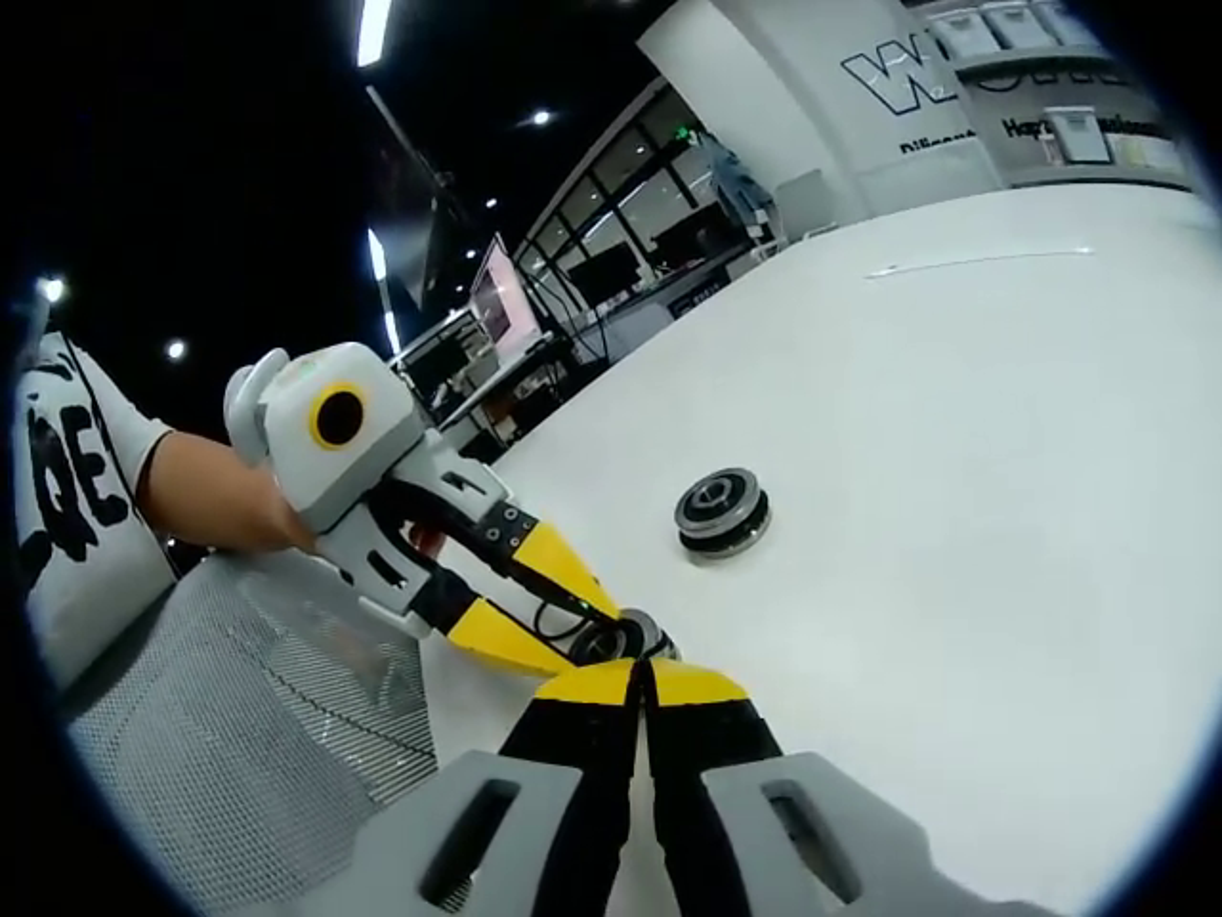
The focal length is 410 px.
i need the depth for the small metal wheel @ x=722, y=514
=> 169 mm
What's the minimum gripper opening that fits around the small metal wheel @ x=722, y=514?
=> 42 mm
